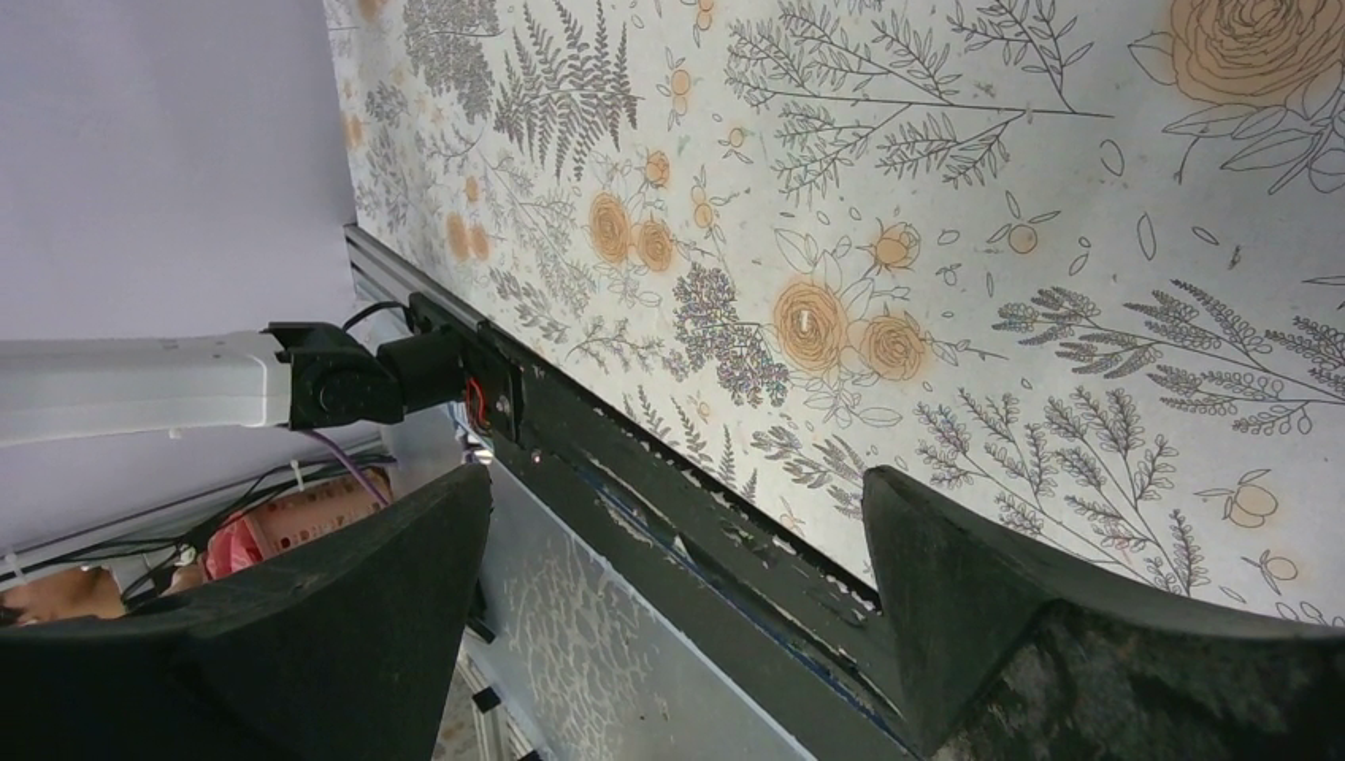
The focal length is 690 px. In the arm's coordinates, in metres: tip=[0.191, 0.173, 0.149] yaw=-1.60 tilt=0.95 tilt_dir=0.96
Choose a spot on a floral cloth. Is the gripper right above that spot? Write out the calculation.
Floral cloth: at (922, 237)
Where the gripper would land: (999, 330)
Error right in the picture ≈ -0.034 m
Error up in the picture ≈ 0.027 m
Picture right, in the arm's axes = (cos(yaw), sin(yaw)) = (cos(-1.60), sin(-1.60)) = (-0.029, -1.000)
Picture up, in the arm's axes = (-sin(yaw), cos(yaw)) = (1.000, -0.029)
Move = error right × picture right + error up × picture up = -0.034 × (-0.029, -1.000) + 0.027 × (1.000, -0.029) = (0.028, 0.033) m
New position = tip + move = (0.191, 0.173) + (0.028, 0.033) = (0.219, 0.206) m
Distance to move = √(0.028² + 0.033²) = 0.043 m
Lined up (within 0.02 m)? 0.043 ≥ 0.02, so no
